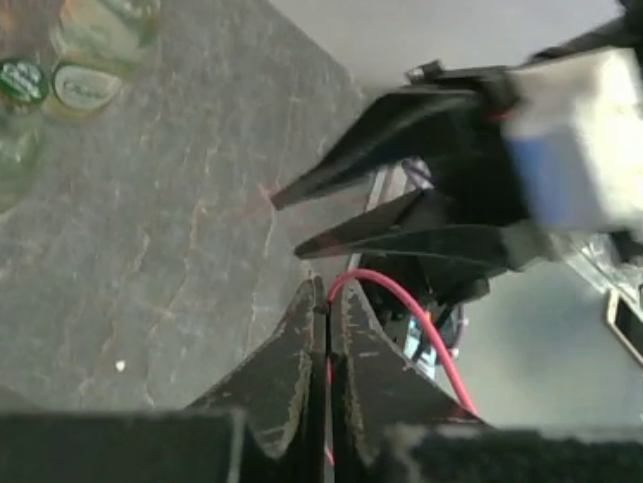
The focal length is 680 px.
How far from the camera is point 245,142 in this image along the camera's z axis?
649 mm

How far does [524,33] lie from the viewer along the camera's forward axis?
760 millimetres

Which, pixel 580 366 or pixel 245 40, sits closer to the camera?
pixel 245 40

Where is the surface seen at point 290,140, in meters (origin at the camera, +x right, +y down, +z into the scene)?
(-0.032, -0.104, 0.691)

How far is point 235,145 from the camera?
2.099 feet

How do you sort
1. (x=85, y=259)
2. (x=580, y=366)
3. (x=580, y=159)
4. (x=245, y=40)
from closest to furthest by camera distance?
(x=580, y=159) → (x=85, y=259) → (x=245, y=40) → (x=580, y=366)

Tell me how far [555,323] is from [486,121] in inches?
26.77

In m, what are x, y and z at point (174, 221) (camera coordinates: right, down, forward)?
(-0.121, -0.017, 0.561)

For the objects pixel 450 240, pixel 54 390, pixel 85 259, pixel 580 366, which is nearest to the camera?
pixel 450 240

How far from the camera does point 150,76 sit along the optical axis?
1.996 ft

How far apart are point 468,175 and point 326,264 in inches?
14.36

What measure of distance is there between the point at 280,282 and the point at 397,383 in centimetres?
51.9

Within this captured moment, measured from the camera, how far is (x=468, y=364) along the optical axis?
72.3 cm

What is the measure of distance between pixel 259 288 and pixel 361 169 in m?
0.308

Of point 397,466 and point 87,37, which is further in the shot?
point 87,37

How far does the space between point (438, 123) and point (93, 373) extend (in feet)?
1.049

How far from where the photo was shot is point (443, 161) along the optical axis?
307 millimetres

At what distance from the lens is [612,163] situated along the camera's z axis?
0.641ft

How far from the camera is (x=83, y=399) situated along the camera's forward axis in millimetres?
458

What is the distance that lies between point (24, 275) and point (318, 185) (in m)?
0.258

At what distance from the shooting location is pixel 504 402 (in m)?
0.734

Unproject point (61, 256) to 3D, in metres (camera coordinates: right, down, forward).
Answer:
(-0.186, 0.010, 0.487)

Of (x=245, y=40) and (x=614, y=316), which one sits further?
(x=614, y=316)
